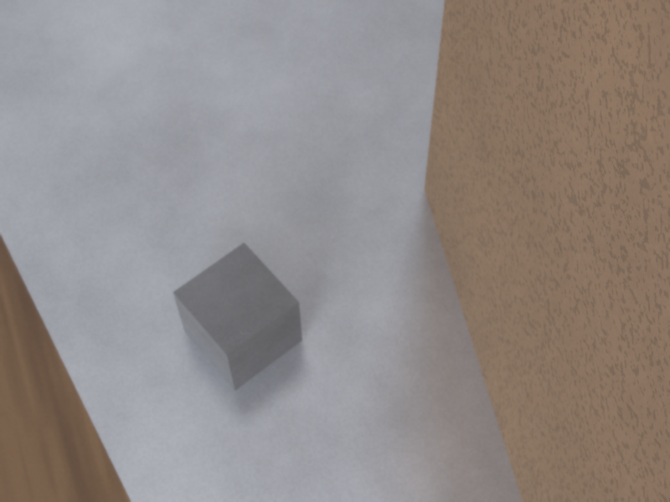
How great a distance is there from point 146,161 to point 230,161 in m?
0.03

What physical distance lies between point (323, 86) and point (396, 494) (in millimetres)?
140

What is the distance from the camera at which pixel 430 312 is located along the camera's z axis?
326 millimetres

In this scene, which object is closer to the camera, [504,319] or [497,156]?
[497,156]

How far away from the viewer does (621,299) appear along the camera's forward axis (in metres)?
0.19

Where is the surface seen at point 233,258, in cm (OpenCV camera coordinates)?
(-2.8, 0.2, 30.8)

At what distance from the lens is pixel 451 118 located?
291 mm

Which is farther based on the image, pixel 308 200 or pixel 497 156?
pixel 308 200

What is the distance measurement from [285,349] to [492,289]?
67 millimetres

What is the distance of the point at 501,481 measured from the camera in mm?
300

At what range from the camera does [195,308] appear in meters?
0.30

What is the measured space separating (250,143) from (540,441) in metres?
0.14

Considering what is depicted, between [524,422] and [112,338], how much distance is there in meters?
0.12

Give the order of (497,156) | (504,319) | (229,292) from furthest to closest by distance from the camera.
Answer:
(229,292)
(504,319)
(497,156)

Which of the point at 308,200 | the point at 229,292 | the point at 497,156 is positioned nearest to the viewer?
the point at 497,156

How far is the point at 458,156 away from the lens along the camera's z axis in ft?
0.96

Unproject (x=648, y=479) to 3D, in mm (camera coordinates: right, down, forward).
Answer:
(55, 40, 195)

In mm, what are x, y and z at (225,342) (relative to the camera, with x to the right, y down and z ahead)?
(-29, 24, 295)

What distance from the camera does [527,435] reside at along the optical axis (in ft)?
0.91

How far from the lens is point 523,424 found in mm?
279

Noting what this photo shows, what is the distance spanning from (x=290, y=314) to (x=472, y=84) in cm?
8.2

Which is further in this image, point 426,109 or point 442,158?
point 426,109

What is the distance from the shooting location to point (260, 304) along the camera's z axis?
30.0 centimetres
